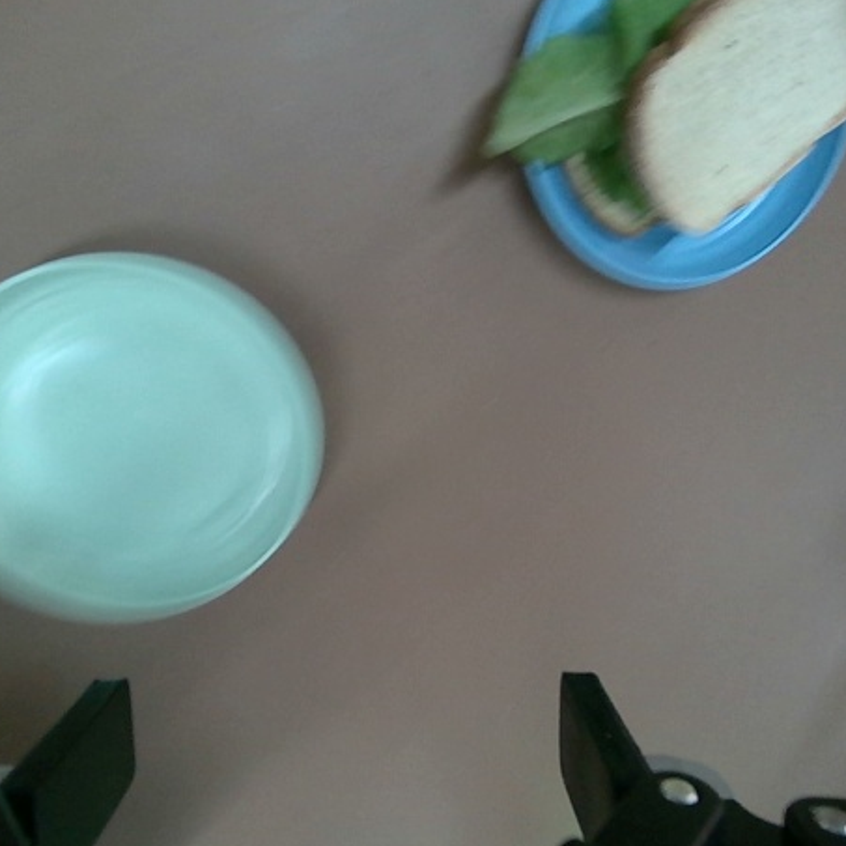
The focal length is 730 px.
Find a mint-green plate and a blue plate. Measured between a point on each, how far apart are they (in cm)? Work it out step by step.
Mint-green plate: at (112, 430), depth ~ 39.5 cm
Blue plate: at (727, 253), depth ~ 43.2 cm
Offset across the image ~ 36.9 cm
Depth offset = 43.2 - 39.5 = 3.7 cm
Total distance = sqrt(offset across the image**2 + depth offset**2) = sqrt(36.9**2 + 3.7**2) = 37.1 cm
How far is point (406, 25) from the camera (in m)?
0.371
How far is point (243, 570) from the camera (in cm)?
42.5
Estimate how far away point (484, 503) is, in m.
0.468
